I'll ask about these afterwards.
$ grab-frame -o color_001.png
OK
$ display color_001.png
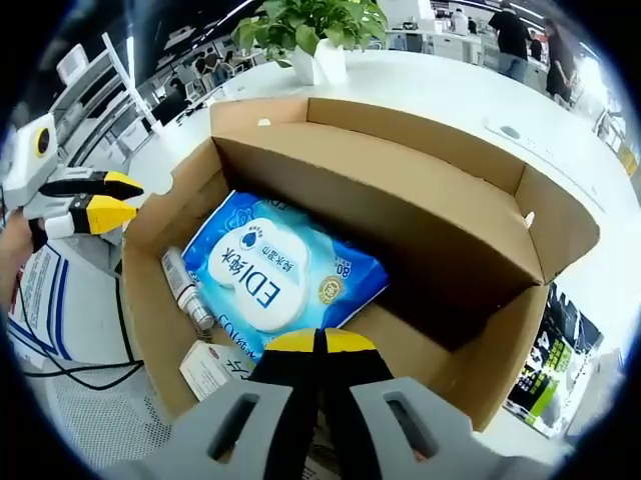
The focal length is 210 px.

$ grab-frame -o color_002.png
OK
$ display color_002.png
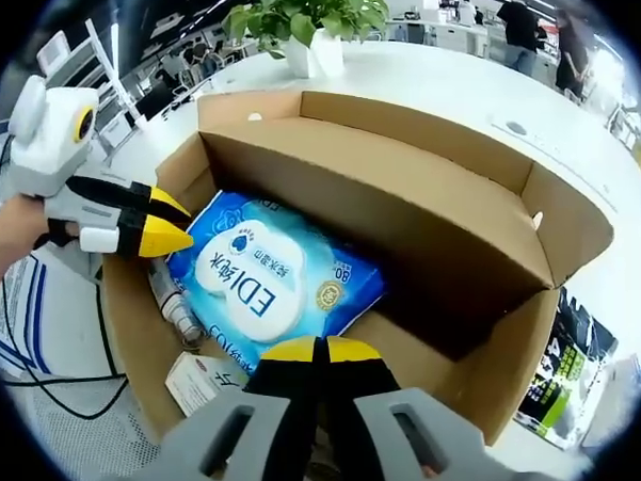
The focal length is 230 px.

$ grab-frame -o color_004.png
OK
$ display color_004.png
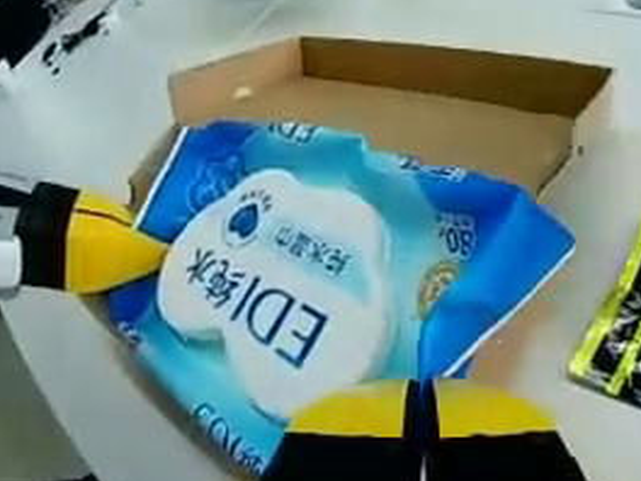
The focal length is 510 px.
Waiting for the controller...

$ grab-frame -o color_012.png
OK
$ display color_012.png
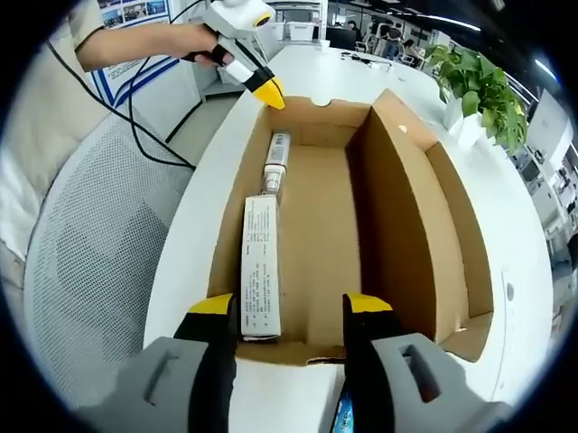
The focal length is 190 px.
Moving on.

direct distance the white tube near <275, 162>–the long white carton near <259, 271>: 15.1 cm
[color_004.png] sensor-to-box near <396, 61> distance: 40.3 cm
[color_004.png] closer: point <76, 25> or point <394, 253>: point <394, 253>
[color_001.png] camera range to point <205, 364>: 9.0 cm
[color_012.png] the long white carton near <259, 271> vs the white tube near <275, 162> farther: the white tube
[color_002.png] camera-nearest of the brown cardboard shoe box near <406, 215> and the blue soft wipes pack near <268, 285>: the brown cardboard shoe box
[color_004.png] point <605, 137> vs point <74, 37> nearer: point <605, 137>
